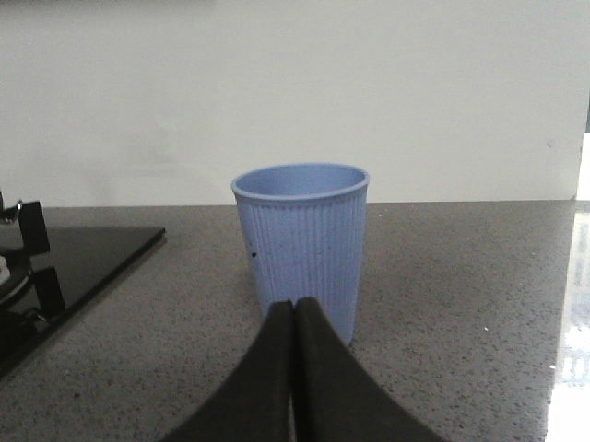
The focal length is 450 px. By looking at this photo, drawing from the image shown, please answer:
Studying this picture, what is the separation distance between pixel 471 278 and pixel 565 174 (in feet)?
0.820

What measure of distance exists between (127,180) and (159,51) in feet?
0.573

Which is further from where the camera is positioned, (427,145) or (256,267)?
(427,145)

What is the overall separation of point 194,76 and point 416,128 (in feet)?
0.910

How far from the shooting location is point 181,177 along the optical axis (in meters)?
0.598

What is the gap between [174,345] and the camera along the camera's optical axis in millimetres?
300

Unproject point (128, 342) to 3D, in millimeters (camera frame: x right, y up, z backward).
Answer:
(-115, -88, -307)

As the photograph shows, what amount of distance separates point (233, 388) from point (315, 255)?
0.176m

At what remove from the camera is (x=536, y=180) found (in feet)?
1.743

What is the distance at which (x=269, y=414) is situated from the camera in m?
0.063

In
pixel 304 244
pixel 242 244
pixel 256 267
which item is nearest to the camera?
pixel 304 244

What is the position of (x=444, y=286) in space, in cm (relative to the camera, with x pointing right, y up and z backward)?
(11.5, -5.9, -35.5)

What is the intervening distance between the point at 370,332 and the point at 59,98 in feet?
1.665

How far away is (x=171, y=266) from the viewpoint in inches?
16.69

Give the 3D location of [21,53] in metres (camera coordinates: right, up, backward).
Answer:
(-0.349, 0.199, -0.574)

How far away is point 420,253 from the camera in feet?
1.372

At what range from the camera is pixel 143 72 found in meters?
0.564

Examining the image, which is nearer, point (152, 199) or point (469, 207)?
point (469, 207)

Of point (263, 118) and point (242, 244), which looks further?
point (263, 118)

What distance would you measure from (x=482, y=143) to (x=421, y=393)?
0.365 m

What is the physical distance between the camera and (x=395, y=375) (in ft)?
0.850

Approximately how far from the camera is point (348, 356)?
3.13 inches

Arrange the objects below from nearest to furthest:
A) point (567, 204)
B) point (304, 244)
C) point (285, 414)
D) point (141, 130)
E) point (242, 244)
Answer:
point (285, 414) < point (304, 244) < point (242, 244) < point (567, 204) < point (141, 130)
